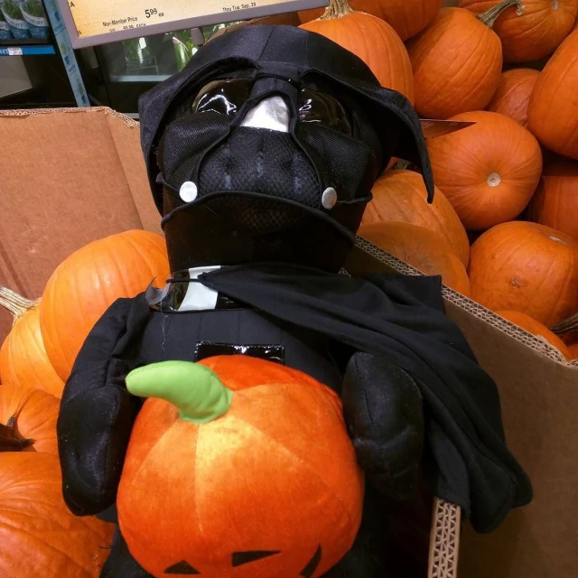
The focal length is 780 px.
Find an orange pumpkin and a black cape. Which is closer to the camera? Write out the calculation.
Orange pumpkin: pixel (96, 288), depth ≈ 112.8 cm
Black cape: pixel (421, 356), depth ≈ 79.6 cm
Depths: 79.6 < 112.8
Answer: black cape
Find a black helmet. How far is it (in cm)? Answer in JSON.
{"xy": [272, 147], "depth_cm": 77.5}
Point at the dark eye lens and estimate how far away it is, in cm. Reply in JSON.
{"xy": [223, 97], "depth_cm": 83.3}
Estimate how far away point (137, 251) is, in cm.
119.0
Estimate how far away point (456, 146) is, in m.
1.504
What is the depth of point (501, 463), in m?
0.832
